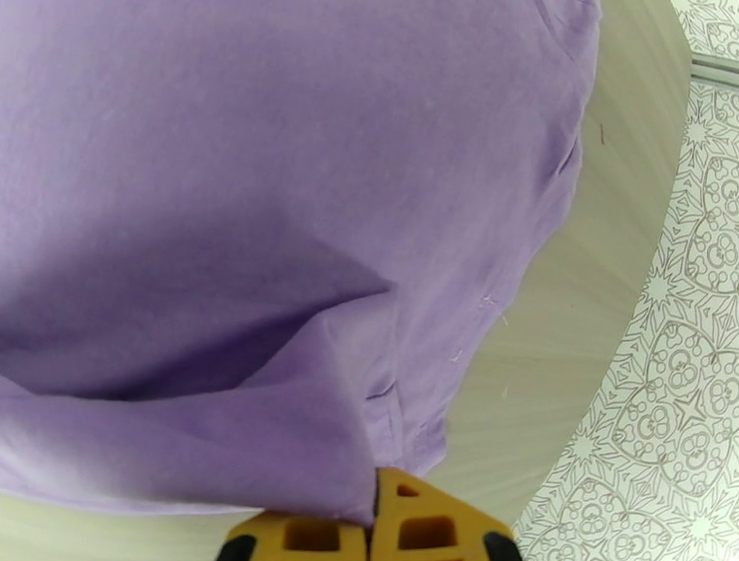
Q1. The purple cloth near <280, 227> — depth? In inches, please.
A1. The depth of the purple cloth near <280, 227> is 5.3 in.

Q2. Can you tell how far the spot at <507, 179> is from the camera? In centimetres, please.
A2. The estimated depth of the spot at <507, 179> from the camera is 18.4 cm.

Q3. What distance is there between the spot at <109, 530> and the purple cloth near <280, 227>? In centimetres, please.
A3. Between the spot at <109, 530> and the purple cloth near <280, 227>, the distance is 16.6 cm.

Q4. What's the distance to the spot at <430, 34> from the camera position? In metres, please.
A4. From the viewpoint of this photo, the spot at <430, 34> is 0.137 m away.

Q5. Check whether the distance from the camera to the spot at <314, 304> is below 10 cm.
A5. Nope

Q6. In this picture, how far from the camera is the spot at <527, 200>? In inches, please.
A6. The spot at <527, 200> is at a depth of 7.8 in.

